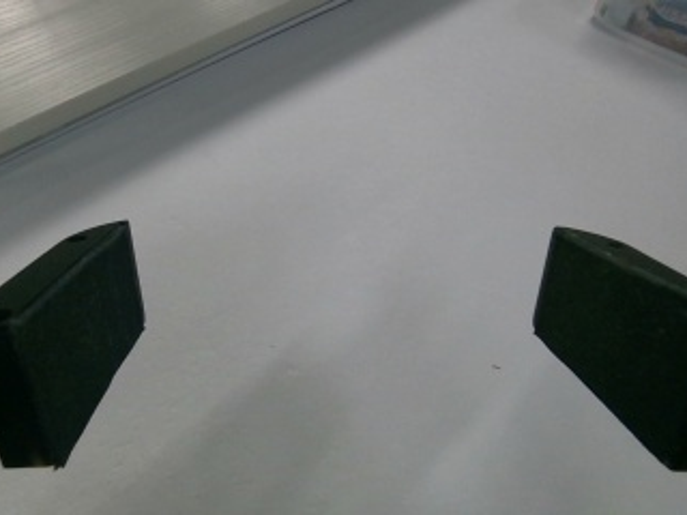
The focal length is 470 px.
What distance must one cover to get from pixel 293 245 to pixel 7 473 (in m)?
0.109

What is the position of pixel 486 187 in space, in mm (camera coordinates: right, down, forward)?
(59, -29, 198)

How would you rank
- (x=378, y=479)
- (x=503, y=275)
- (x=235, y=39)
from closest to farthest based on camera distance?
(x=378, y=479) < (x=503, y=275) < (x=235, y=39)

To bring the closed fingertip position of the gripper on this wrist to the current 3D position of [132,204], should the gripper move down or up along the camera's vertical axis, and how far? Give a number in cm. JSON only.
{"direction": "up", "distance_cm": 2.3}

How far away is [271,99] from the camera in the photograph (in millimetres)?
220

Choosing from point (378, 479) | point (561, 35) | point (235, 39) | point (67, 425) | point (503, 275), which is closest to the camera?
point (67, 425)

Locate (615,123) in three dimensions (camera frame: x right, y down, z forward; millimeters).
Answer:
(128, -64, 230)

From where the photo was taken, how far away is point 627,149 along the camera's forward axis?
0.721ft

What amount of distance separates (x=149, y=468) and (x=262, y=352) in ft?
0.150

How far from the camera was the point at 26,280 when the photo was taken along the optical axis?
0.071 m

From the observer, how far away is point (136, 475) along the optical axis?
0.124 m

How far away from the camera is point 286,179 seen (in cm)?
19.2

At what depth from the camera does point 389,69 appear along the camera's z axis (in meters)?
0.241

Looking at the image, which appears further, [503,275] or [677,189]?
[677,189]

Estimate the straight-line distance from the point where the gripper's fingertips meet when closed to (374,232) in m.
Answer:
0.070

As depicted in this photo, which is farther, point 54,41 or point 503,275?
point 54,41

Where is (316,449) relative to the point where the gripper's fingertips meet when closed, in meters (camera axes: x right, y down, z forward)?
(-0.009, 0.053, 0.021)

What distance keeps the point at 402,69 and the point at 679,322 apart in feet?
0.659

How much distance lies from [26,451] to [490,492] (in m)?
0.115

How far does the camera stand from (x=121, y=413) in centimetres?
13.2

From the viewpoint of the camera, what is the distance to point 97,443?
12.7 centimetres

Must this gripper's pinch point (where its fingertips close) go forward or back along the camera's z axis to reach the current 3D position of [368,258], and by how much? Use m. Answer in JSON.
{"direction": "forward", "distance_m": 0.061}

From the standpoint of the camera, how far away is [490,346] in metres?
0.157

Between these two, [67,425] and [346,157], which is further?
[346,157]

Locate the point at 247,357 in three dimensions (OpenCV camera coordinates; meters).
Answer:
(-0.031, 0.032, 0.147)

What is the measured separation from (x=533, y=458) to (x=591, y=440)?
0.019m

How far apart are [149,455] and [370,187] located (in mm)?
126
